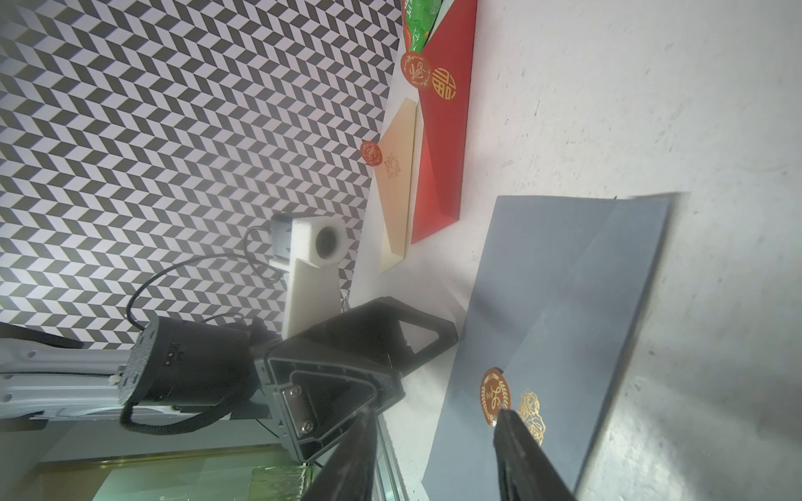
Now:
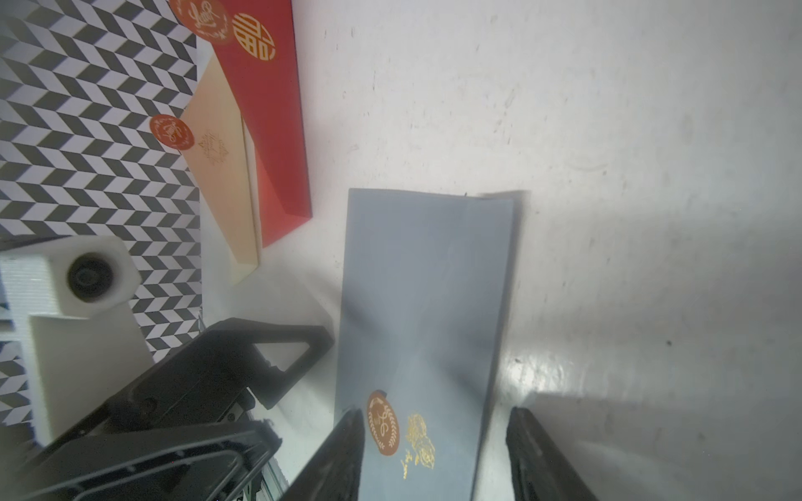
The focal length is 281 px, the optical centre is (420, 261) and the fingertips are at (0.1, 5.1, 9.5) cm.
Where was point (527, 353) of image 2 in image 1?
[665, 347]
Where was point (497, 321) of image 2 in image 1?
[633, 313]
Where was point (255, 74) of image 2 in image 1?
[440, 109]
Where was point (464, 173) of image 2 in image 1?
[617, 179]
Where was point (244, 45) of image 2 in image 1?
[436, 89]
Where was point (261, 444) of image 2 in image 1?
[391, 389]
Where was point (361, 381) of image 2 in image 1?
[478, 364]
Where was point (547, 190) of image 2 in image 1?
[710, 191]
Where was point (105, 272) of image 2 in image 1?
[332, 241]
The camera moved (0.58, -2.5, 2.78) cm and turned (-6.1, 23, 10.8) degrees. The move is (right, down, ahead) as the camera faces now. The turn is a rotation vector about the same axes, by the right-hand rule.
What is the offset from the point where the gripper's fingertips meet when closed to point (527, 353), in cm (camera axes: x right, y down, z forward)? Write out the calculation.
In image 1: (665, 347)
Lens distortion: small
Without the rotation = (665, 347) rotated by (6.1, -23, -10.8) degrees = (516, 273)
Parallax in y = 273 - 353 = -80 px
Pixels from centre = 273 - 261 = 12 px
Depth = (focal length * move down - pixels from centre * move ahead) / parallax = (281 * (-2.5) - 12 * 2.78) / (-80) = (-702.5 - 33.36) / (-80) = -735.86 / (-80) = 9.2 cm
Right of the camera: about 3.5 cm
Down from the camera: about 2.8 cm
Offset = (right, down, depth) - fingertips = (3.5, 2.8, 9.2) - (0.1, 5.1, 9.5) = (3.4, -2.3, -0.3) cm
Would the fingertips close on that exact spot? no
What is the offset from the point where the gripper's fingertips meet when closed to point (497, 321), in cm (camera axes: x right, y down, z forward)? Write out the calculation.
In image 1: (633, 313)
Lens distortion: small
Without the rotation = (633, 313) rotated by (6.1, -23, -10.8) degrees = (493, 252)
Parallax in y = 252 - 321 = -69 px
Pixels from centre = 252 - 261 = -9 px
Depth = (focal length * move down - pixels from centre * move ahead) / parallax = (281 * (-2.5) - (-9) * 2.78) / (-69) = (-702.5 - (-25.02)) / (-69) = -677.48 / (-69) = 9.8 cm
Right of the camera: about 2.7 cm
Down from the camera: about 1.9 cm
Offset = (right, down, depth) - fingertips = (2.7, 1.9, 9.8) - (0.1, 5.1, 9.5) = (2.6, -3.2, 0.3) cm
Would the fingertips close on that exact spot? no
